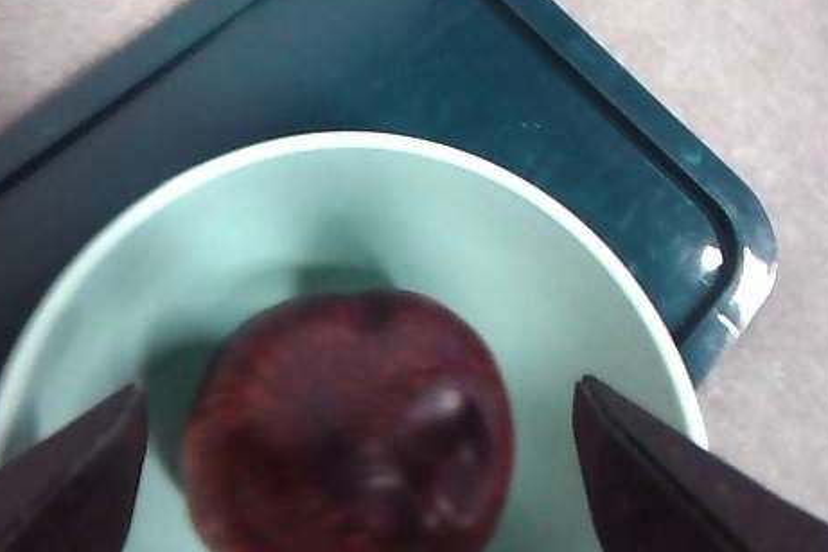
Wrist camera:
Please check if the fingers are aligned to the plum within 1.1 inches. True or false?
Answer:
true
